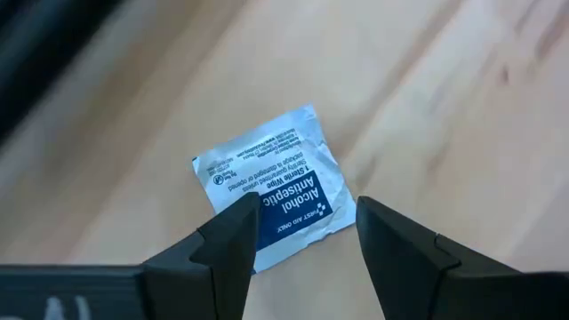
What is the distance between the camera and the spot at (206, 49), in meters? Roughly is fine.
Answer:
0.09 m
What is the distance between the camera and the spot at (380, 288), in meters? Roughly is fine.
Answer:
0.09 m
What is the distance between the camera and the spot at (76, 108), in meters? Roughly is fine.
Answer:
0.09 m
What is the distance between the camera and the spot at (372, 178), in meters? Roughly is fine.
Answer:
0.10 m
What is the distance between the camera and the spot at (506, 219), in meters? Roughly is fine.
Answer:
0.11 m
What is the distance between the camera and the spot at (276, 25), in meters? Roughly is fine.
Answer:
0.09 m
